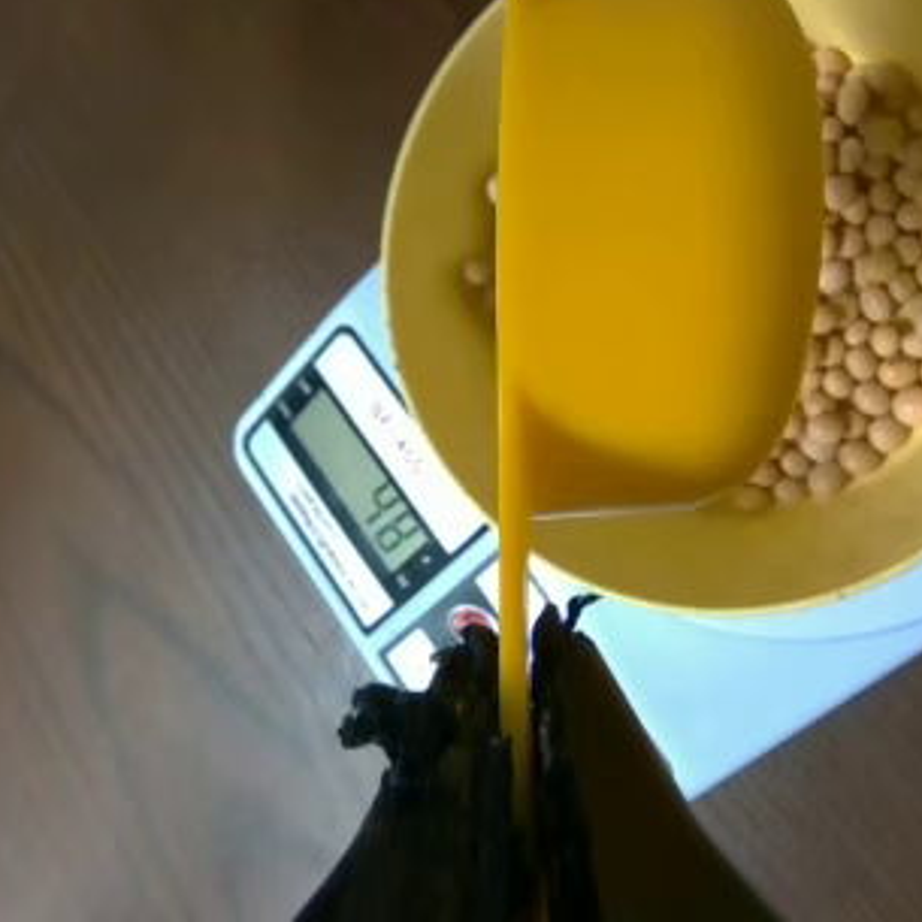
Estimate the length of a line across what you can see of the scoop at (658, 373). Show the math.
Physical size: about 2.9 cm
Endpoints: (500, 373), (799, 373)
Apparent size = 799 - 500 = 299 px
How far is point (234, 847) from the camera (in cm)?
30.9
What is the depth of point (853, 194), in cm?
18.4
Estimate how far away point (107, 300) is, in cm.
32.8
